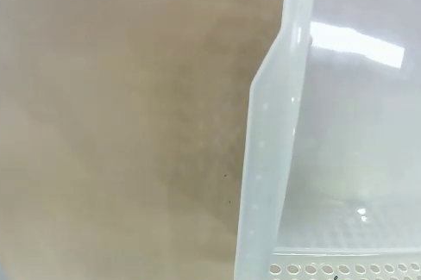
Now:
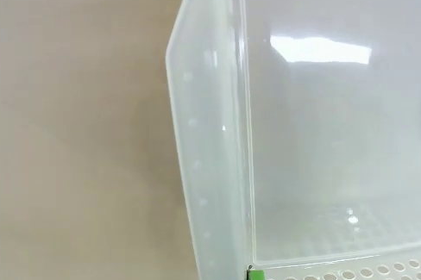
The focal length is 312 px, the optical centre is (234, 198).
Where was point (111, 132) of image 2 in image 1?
[191, 84]
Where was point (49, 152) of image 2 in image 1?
[106, 99]
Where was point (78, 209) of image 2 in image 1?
[131, 167]
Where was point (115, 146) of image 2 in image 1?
[192, 100]
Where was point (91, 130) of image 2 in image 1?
[167, 79]
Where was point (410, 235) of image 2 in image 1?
out of view
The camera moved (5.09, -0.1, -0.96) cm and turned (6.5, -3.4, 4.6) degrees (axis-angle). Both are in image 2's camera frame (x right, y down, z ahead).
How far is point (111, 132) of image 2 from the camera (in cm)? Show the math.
In image 1: (191, 84)
Lens distortion: too large to triangulate
Depth by eye ≈ 15.8 cm
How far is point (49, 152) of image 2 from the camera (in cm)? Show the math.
In image 1: (106, 99)
Lens distortion: too large to triangulate
Depth by eye ≈ 16.3 cm
